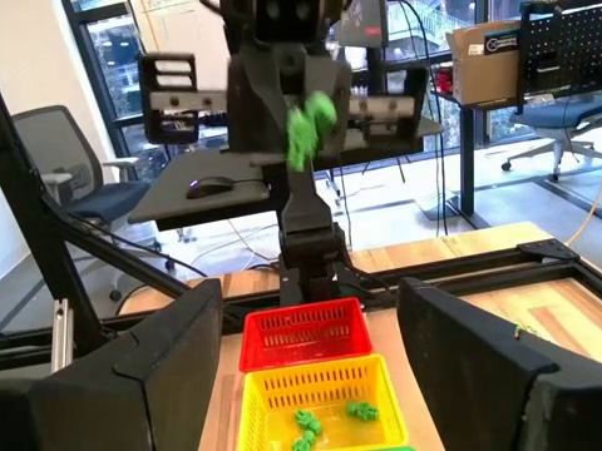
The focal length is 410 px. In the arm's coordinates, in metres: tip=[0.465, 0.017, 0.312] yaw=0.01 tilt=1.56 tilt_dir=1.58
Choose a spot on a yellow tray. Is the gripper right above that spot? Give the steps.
Yellow tray: pixel (315, 387)
Going straight down, the gripper lands: below the image
Gap right in the image ≈ -0.018 m
Gap up in the image ≈ 0.263 m
Image right, in the arm's axes = (cos(yaw), sin(yaw)) = (cos(0.01), sin(0.01)) = (1.000, 0.010)
Image up, in the arm's axes = (-sin(yaw), cos(yaw)) = (-0.010, 1.000)
Move = gap right × image right + gap up × image up = -0.018 × (1.000, 0.010) + 0.263 × (-0.010, 1.000) = (-0.021, 0.263) m
New position = tip + move = (0.465, 0.017) + (-0.021, 0.263) = (0.444, 0.280) m
Length of the move = √((-0.021)² + 0.263²) = 0.264 m
Lined up (within 0.02 m)? 0.264 ≥ 0.02, so no
